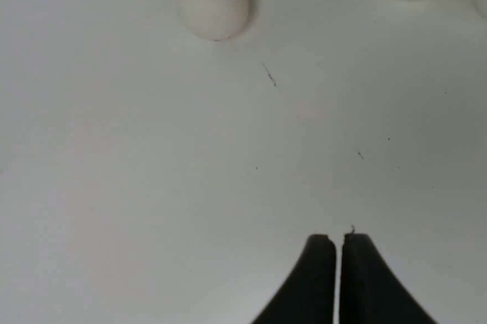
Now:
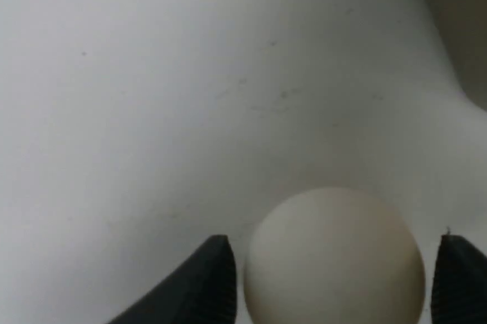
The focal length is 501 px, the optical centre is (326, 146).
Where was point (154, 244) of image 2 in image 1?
[148, 25]
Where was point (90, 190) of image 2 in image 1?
[118, 10]
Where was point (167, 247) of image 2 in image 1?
[153, 25]
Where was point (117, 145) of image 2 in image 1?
out of view
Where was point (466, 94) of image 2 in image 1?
out of view
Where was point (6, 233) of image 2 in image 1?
[91, 34]
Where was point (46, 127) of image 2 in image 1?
out of view
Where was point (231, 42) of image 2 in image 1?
out of view
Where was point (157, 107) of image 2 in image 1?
out of view
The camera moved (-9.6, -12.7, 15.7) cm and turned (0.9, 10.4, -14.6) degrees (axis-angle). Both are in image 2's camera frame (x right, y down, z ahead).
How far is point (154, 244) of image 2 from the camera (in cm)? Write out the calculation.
Match in image 1: (148, 25)
Lens distortion: small
Without the rotation = (148, 25) rotated by (-0.9, -10.4, 14.6) degrees = (79, -32)
Disparity in y = -32 − 244 = -276 px
Pixels from centre = -32 − 146 = -178 px
Depth = (focal length × move down − pixels from centre × move ahead) / disparity = (501 × (-12.7) − (-178) × 15.7) / (-276) = (-6362.7 − (-2794.6)) / (-276) = -3568.1 / (-276) = 12.9 cm
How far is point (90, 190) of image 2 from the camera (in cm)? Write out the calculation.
Match in image 1: (118, 10)
Lens distortion: small
Without the rotation = (118, 10) rotated by (-0.9, -10.4, 14.6) degrees = (50, -58)
Disparity in y = -58 − 190 = -248 px
Pixels from centre = -58 − 146 = -204 px
Depth = (focal length × move down − pixels from centre × move ahead) / disparity = (501 × (-12.7) − (-204) × 15.7) / (-248) = (-6362.7 − (-3202.8)) / (-248) = -3159.9 / (-248) = 12.7 cm
